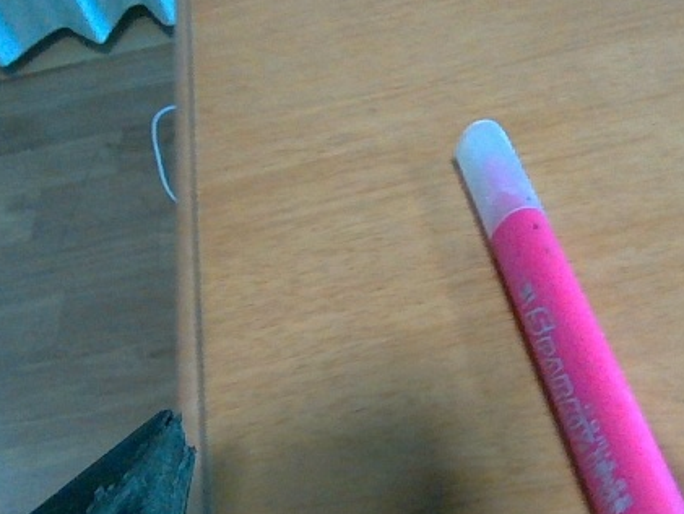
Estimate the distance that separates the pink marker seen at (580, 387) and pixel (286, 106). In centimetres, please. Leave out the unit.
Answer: 14.9
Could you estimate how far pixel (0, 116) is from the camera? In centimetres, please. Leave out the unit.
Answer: 120.8
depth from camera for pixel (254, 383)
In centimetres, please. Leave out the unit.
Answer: 16.1
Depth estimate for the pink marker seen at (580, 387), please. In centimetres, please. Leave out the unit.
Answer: 12.9
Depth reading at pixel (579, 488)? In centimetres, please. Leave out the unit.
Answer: 13.0
